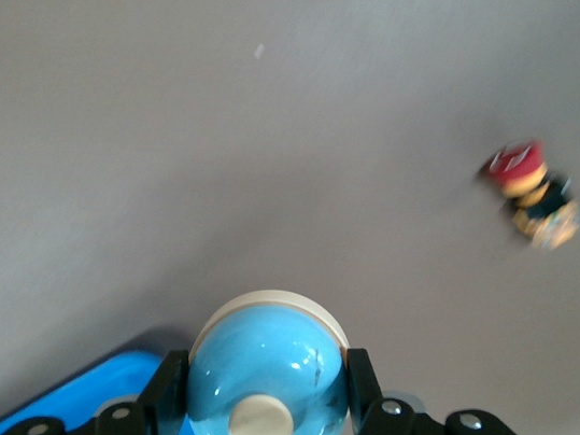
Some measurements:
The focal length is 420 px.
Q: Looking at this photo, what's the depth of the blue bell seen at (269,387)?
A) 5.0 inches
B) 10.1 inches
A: A
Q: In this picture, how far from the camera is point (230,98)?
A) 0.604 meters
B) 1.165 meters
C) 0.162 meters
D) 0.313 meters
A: D
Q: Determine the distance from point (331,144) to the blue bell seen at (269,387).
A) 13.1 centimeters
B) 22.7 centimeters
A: B
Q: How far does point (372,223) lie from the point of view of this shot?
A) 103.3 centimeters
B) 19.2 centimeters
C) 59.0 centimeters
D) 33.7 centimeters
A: D
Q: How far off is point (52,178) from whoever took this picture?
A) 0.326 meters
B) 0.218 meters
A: A
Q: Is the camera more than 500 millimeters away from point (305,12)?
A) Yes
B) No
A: B
